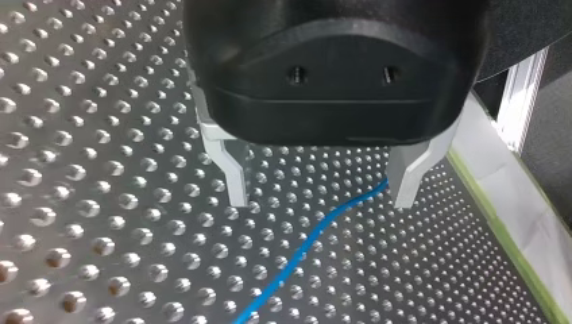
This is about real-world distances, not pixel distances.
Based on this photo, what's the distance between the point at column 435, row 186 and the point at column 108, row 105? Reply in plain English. Measured in 3D, the distance from the point at column 435, row 186 to the point at column 108, row 105 is 37.8 cm.
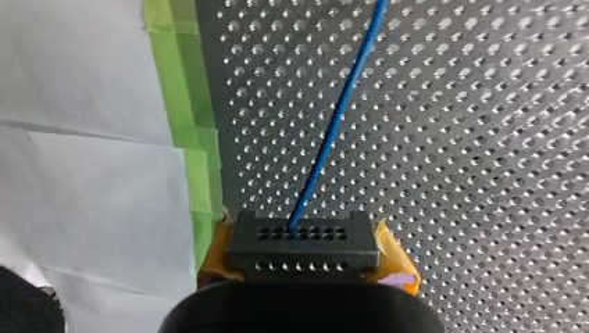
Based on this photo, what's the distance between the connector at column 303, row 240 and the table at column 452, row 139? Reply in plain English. Measured in 3D, the distance from the connector at column 303, row 240 to the table at column 452, row 139 is 30.6 cm.
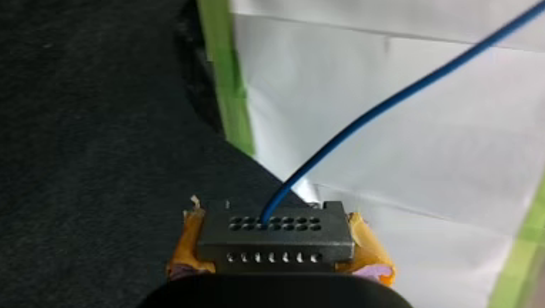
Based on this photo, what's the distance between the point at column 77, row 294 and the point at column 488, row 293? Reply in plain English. Measured in 3D, the distance from the point at column 77, row 294 to the point at column 488, row 293 is 52.8 cm.
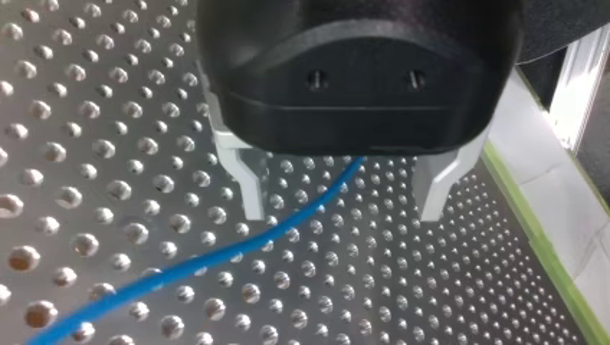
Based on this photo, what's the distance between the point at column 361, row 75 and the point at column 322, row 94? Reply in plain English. Measured in 3D, the distance from the point at column 361, row 75 to the point at column 322, row 94 is 0.8 cm.
